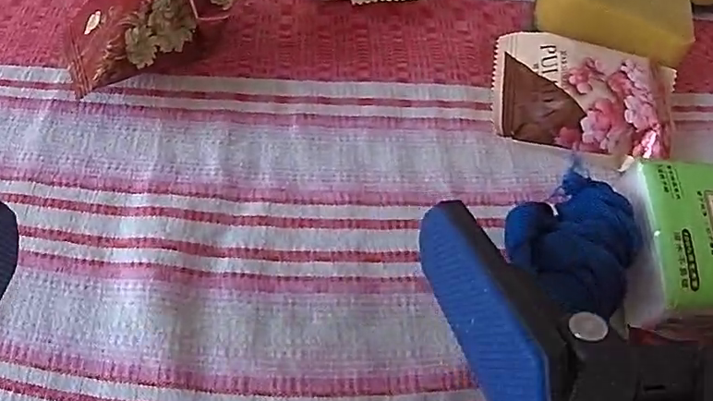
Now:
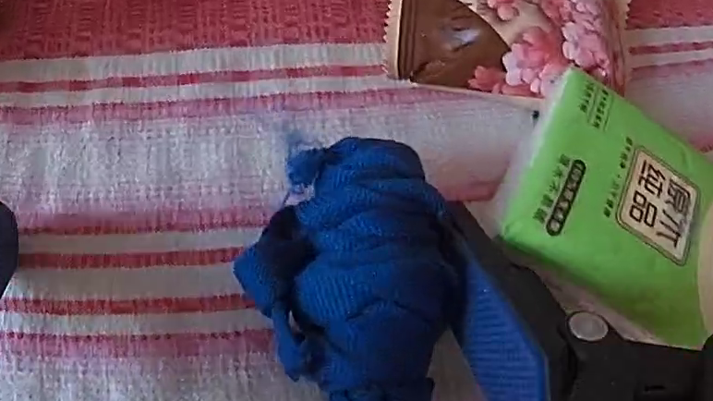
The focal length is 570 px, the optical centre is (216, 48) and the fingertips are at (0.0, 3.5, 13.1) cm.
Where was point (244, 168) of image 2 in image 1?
[410, 166]
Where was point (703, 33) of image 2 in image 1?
out of view
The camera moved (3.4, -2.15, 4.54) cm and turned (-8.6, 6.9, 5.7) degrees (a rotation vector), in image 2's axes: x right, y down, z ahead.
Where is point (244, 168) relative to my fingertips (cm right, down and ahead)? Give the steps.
In image 1: (410, 166)
Lens distortion: small
With the camera's turn undone = (410, 166) rotated by (8.6, -6.9, -5.7) degrees = (339, 61)
Disparity in y = 61 - 168 = -107 px
Pixels from centre = 61 - 48 = 13 px
Depth = (focal length * move down - pixels from centre * move ahead) / disparity = (570 * (-2.15) - 13 * 4.54) / (-107) = (-1225.5 - 59.02) / (-107) = -1284.52 / (-107) = 12.0 cm
Right of the camera = (x - centre x) * depth / focal length = (244 - 216) * 12.0 / 570 = 0.6 cm
Down from the camera = (y - centre y) * depth / focal length = (168 - 48) * 12.0 / 570 = 2.5 cm
Offset = (right, down, depth) - fingertips = (0.6, 2.5, 12.0) - (0.0, 3.5, 13.1) = (0.6, -1.0, -1.1) cm
Between the fingers? maybe
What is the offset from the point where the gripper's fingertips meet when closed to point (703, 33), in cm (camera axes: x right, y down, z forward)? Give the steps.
In image 1: out of view, so can't triangulate
Depth: about 15.0 cm
Right of the camera: about 17.6 cm
Down from the camera: about -0.6 cm
Offset = (right, down, depth) - fingertips = (17.6, -0.6, 15.0) - (0.0, 3.5, 13.1) = (17.6, -4.1, 1.9) cm
Between the fingers? no
